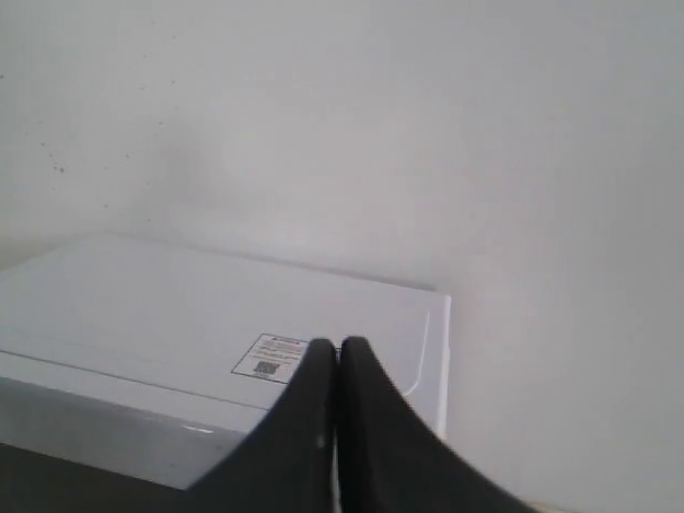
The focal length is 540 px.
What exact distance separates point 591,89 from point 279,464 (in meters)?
0.519

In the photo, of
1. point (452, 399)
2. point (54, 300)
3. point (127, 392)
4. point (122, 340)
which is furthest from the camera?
point (452, 399)

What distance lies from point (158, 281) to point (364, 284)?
0.696ft

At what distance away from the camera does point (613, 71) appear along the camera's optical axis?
0.486 meters

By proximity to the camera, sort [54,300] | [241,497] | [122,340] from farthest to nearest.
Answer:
[54,300]
[122,340]
[241,497]

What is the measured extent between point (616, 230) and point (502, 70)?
192mm

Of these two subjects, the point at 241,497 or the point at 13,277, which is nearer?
the point at 241,497

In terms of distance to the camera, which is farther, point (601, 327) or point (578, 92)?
point (601, 327)

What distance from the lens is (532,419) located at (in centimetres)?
61.9

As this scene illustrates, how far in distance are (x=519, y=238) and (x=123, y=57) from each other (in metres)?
0.478

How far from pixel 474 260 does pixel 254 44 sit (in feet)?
1.072

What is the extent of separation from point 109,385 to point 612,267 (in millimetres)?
466

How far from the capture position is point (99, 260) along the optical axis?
0.578 meters

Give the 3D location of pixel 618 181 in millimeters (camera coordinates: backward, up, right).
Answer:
(-516, 72, 264)

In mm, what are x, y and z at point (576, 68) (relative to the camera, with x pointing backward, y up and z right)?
(-492, 173, 215)

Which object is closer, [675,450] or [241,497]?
[241,497]

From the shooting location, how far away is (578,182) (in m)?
0.525

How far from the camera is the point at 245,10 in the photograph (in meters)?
0.551

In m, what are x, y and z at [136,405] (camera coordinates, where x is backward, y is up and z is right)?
(-0.349, -0.094, -0.130)

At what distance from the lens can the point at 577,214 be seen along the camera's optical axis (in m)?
0.536

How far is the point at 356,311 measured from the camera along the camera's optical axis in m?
0.515

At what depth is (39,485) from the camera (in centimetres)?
39.8

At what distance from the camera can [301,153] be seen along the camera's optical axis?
1.923ft
